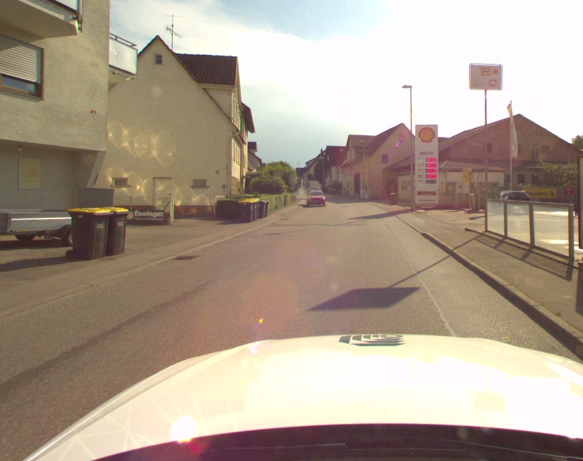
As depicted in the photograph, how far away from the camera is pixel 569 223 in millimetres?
6358

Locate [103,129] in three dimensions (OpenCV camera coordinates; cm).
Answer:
(-575, -322, 1347)

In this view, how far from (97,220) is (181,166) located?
50.5 ft

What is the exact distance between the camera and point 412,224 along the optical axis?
644 inches

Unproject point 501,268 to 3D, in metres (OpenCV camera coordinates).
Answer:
(3.64, 0.67, 6.32)

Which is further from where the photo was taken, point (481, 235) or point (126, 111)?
point (126, 111)

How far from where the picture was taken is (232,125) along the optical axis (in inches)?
950

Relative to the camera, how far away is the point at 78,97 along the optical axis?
41.6 ft

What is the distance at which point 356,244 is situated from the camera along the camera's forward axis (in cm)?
1114

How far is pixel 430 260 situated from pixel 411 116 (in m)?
18.2

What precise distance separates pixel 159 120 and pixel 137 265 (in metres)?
17.1

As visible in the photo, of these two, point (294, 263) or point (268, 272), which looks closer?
point (268, 272)

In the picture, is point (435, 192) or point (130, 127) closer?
point (130, 127)

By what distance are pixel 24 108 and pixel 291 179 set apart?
88.0 ft

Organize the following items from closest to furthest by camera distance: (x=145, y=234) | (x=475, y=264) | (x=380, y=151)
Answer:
(x=475, y=264)
(x=145, y=234)
(x=380, y=151)

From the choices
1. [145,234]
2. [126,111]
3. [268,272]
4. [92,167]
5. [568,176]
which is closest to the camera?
[268,272]

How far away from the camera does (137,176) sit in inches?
957

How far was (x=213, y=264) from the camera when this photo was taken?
8.97m

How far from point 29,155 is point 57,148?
80cm

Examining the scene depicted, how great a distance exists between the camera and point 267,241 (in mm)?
12914

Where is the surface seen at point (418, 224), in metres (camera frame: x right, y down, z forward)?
(5.46, -0.22, 16.14)

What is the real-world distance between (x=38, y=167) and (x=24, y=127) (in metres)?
1.78

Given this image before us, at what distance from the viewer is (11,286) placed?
24.0 ft
